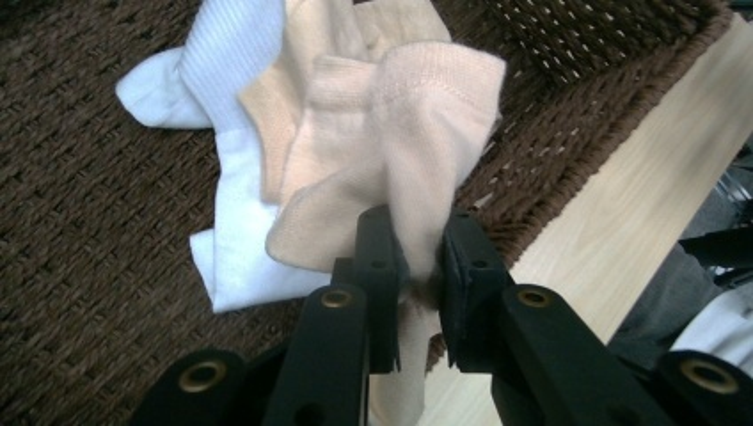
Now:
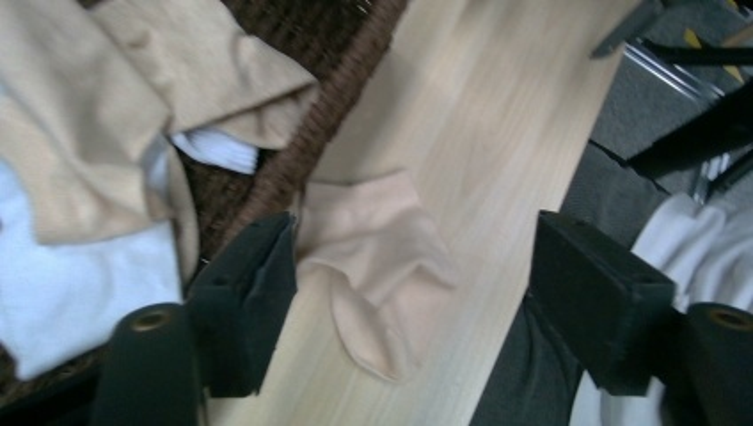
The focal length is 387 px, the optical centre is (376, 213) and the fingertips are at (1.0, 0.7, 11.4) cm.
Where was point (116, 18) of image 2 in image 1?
[362, 20]
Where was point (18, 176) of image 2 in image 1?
[260, 137]
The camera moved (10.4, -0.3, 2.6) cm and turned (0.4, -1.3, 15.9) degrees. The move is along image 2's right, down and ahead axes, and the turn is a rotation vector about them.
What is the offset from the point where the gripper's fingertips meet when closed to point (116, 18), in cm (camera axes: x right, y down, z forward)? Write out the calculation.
Match in image 1: (362, 20)
Lens distortion: small
With the camera's turn undone = (362, 20) rotated by (-0.4, 1.3, -15.9) degrees = (319, 34)
Shift in x = 319 - 116 = 203 px
Pixels from centre = 319 - 376 = -57 px
Depth = (focal length * move right - pixels from centre * move ahead) / shift = (387 * 10.4 - (-57) * 2.6) / 203 = (4024.8 - (-148.2)) / 203 = 4173 / 203 = 20.6 cm
Right of the camera: about -14.1 cm
Down from the camera: about -10.6 cm
From the fingertips = (right, down, depth) - fingertips = (-14.1, -10.6, 20.6) - (1.0, 0.7, 11.4) = (-15.1, -11.3, 9.2) cm
If I closed now, would that point be between the fingertips? no
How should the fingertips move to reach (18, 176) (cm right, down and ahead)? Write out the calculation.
Match in image 1: (260, 137)
Lens distortion: small
With the camera's turn undone = (260, 137) rotated by (-0.4, 1.3, -15.9) degrees = (254, 173)
Shift in x = 254 - 18 = 236 px
Pixels from centre = 254 - 376 = -122 px
Depth = (focal length * move right - pixels from centre * move ahead) / shift = (387 * 10.4 - (-122) * 2.6) / 236 = (4024.8 - (-317.2)) / 236 = 4342 / 236 = 18.4 cm
Right of the camera: about -17.2 cm
Down from the camera: about -1.8 cm
From the fingertips = (right, down, depth) - fingertips = (-17.2, -1.8, 18.4) - (1.0, 0.7, 11.4) = (-18.2, -2.5, 7.0) cm
If I closed now, would that point be between the fingertips? no
